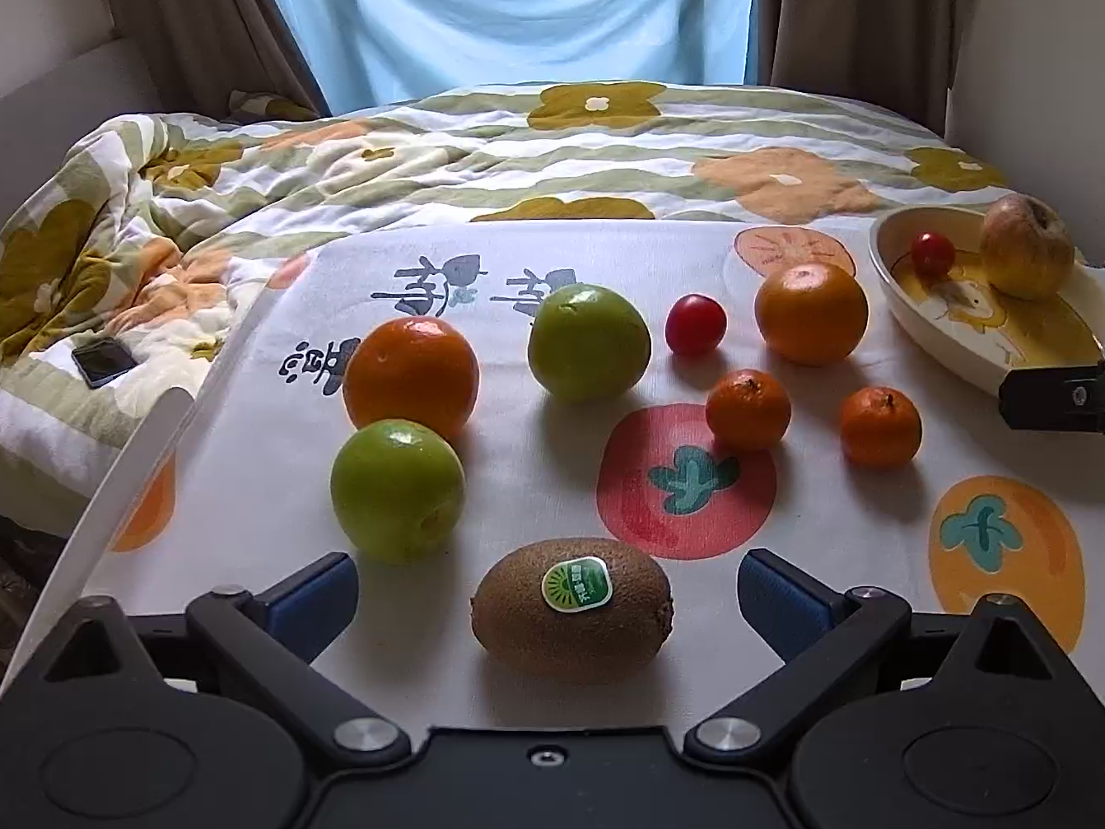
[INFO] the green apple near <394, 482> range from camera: 210 millimetres
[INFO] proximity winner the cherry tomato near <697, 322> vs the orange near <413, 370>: the orange
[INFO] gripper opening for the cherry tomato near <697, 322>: 29 millimetres
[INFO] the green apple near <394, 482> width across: 49 millimetres
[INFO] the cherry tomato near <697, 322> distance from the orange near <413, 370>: 140 millimetres
